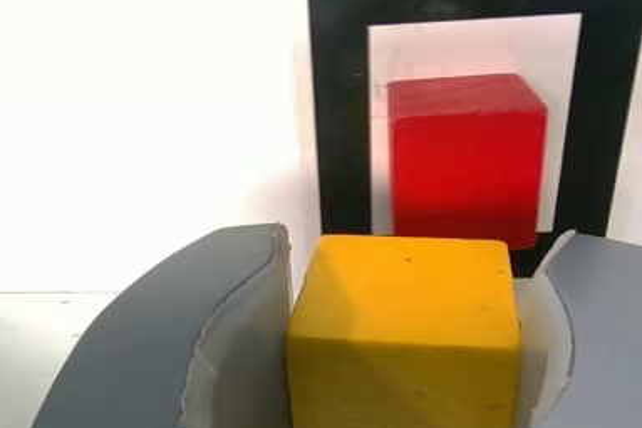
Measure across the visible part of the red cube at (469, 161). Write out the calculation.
Real size ≈ 3.9 cm
Edge pixels: (391, 161), (542, 161)
Size in the image = 542 − 391 = 151 px
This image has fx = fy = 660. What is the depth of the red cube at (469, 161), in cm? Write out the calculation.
Depth = focal length × real size ÷ size in the image = 660 × 3.9 ÷ 151 = 17.0 cm
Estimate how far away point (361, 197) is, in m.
0.224
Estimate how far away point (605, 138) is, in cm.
20.6
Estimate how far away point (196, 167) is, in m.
0.225
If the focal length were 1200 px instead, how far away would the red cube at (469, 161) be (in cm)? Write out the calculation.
Depth = focal length × real size ÷ size in the image = 1200 × 3.9 ÷ 151 = 31.0 cm
